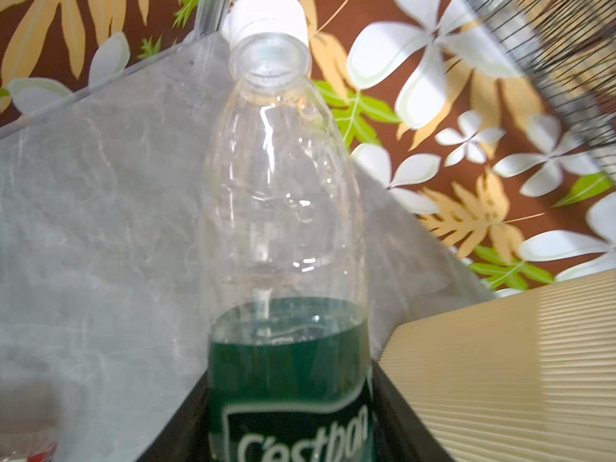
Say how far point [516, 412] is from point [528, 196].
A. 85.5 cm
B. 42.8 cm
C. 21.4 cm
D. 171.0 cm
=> B.
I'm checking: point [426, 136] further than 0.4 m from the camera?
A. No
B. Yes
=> B.
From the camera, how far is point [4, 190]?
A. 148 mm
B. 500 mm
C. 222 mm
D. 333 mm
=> C.
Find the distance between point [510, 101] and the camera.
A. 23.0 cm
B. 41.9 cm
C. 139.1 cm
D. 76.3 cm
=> B.
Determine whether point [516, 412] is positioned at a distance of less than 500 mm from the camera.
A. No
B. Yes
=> B.
